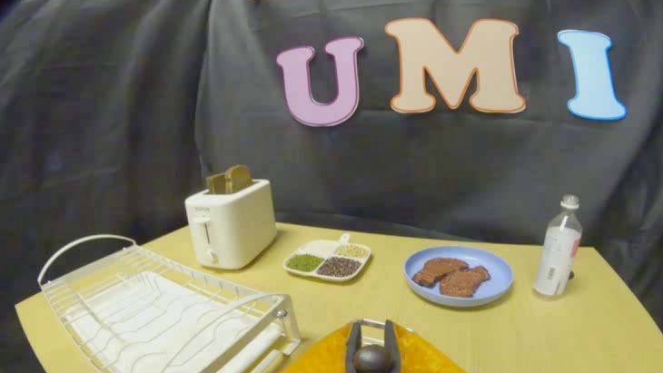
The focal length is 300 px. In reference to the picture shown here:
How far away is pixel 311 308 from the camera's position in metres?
0.447

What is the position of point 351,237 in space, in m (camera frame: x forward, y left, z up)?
(0.699, -0.045, -0.139)

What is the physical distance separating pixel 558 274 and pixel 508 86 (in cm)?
54.6

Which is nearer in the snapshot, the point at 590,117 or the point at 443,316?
the point at 443,316

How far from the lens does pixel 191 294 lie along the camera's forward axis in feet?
1.499

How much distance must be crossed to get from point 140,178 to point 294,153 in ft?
1.849

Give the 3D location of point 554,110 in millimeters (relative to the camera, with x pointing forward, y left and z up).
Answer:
(578, -551, 243)

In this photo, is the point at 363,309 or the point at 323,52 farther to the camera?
the point at 323,52

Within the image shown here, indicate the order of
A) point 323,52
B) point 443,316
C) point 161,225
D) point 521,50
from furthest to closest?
point 161,225, point 323,52, point 521,50, point 443,316

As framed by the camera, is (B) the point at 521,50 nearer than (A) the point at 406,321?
No

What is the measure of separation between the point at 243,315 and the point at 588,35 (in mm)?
1092

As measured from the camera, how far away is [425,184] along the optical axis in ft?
2.569

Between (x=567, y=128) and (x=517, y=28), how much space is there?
1.124 ft

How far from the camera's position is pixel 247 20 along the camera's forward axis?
95.1 centimetres

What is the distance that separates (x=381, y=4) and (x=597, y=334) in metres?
1.035

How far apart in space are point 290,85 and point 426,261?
2.423 feet

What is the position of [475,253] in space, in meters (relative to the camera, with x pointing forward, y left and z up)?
(0.523, -0.282, -0.150)

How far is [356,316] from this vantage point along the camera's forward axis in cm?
41.4

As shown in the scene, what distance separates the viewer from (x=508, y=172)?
0.667m

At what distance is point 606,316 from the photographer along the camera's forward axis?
0.276 meters

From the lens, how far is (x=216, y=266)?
1.875 ft

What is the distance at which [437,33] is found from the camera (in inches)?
26.74

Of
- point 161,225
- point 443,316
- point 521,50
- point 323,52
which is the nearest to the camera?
point 443,316
